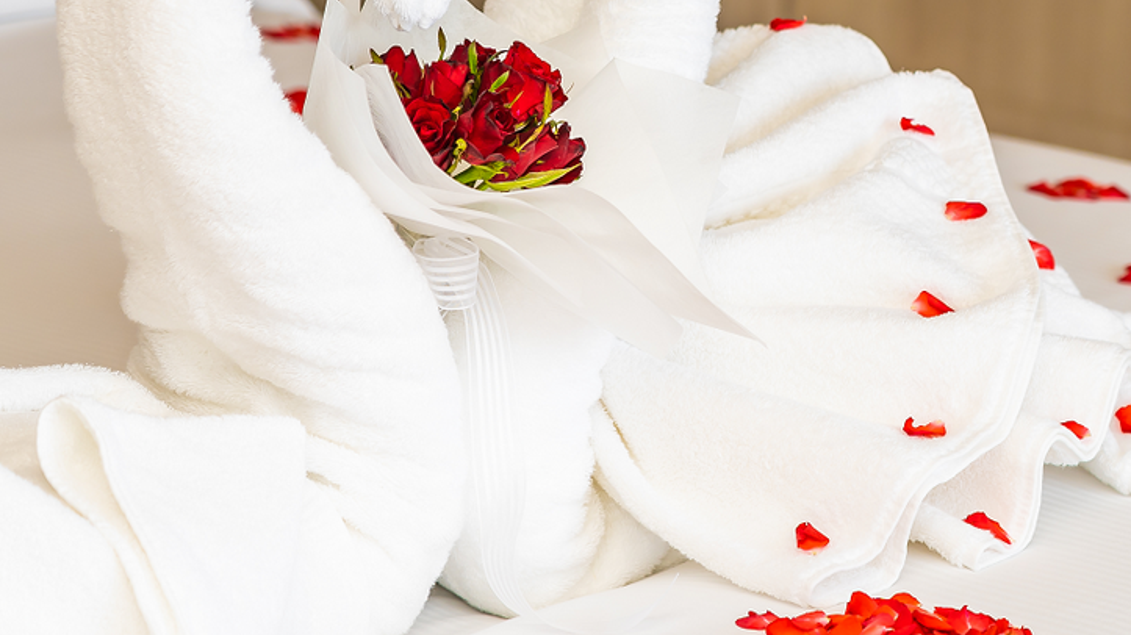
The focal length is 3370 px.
Find the distance between the white towel at <94, 488> and the camera. Report lengths in metres. 1.14 m
